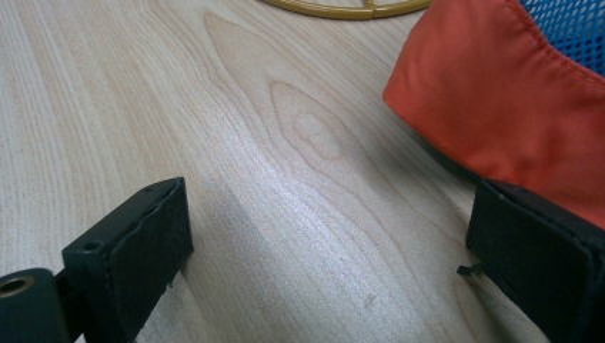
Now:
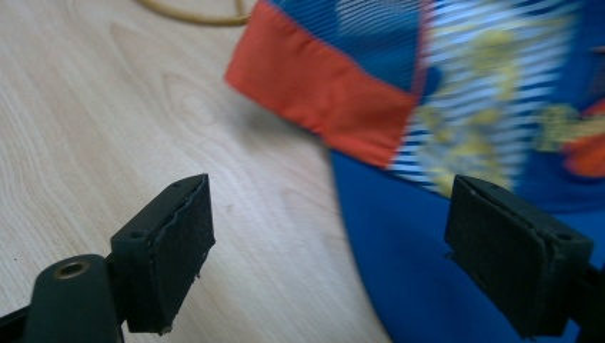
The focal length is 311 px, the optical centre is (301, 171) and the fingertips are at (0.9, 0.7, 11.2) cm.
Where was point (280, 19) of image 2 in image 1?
[508, 10]
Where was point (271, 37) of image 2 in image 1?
[488, 38]
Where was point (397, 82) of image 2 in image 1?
out of view
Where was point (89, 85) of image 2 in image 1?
[174, 89]
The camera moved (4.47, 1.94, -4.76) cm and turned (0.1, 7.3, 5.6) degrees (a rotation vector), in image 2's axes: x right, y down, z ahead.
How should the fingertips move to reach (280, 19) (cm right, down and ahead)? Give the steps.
Same point in image 1: (508, 10)
Lens distortion: small
Without the rotation = (508, 10) rotated by (-0.1, -7.3, -5.6) degrees = (440, 5)
Disparity in x = 440 − 280 = 160 px
Pixels from centre = 440 − 301 = 139 px
Depth = (focal length × move right − pixels from centre × move ahead) ÷ disparity = (311 × 4.47 − 139 × (-4.76)) ÷ 160 = (1390.17 − (-661.64)) ÷ 160 = 2051.81 ÷ 160 = 12.8 cm
Right of the camera = (x − centre x) × depth ÷ focal length = (280 − 301) × 12.8 ÷ 311 = -0.9 cm
Down from the camera = (y − centre y) × depth ÷ focal length = (19 − 171) × 12.8 ÷ 311 = -6.3 cm
Offset = (right, down, depth) − fingertips = (-0.9, -6.3, 12.8) − (0.9, 0.7, 11.2) = (-1.8, -7.0, 1.6) cm
Between the fingers? no
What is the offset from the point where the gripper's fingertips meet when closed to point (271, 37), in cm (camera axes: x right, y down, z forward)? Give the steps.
Same point in image 1: (488, 38)
Lens distortion: small
Without the rotation = (488, 38) rotated by (-0.1, -7.3, -5.6) degrees = (425, 32)
Disparity in x = 425 − 271 = 154 px
Pixels from centre = 425 − 301 = 124 px
Depth = (focal length × move right − pixels from centre × move ahead) ÷ disparity = (311 × 4.47 − 124 × (-4.76)) ÷ 154 = (1390.17 − (-590.24)) ÷ 154 = 1980.41 ÷ 154 = 12.9 cm
Right of the camera = (x − centre x) × depth ÷ focal length = (271 − 301) × 12.9 ÷ 311 = -1.2 cm
Down from the camera = (y − centre y) × depth ÷ focal length = (37 − 171) × 12.9 ÷ 311 = -5.6 cm
Offset = (right, down, depth) − fingertips = (-1.2, -5.6, 12.9) − (0.9, 0.7, 11.2) = (-2.1, -6.3, 1.7) cm
Between the fingers? no
